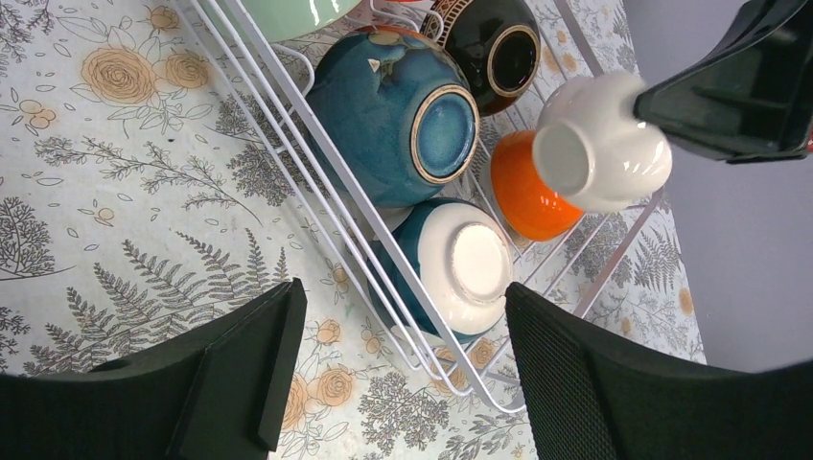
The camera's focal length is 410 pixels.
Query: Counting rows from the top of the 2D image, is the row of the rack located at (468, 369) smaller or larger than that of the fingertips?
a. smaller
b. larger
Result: b. larger
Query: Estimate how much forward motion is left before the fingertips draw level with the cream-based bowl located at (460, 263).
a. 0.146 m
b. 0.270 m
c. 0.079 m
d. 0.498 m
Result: c. 0.079 m
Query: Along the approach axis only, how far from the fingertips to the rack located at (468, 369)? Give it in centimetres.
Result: 0.7 cm
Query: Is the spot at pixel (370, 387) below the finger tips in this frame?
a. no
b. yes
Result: b. yes
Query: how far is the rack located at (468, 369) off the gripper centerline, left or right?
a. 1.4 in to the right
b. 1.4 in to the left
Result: a. 1.4 in to the right
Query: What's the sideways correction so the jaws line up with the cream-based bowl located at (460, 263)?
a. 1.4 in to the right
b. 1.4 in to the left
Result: a. 1.4 in to the right
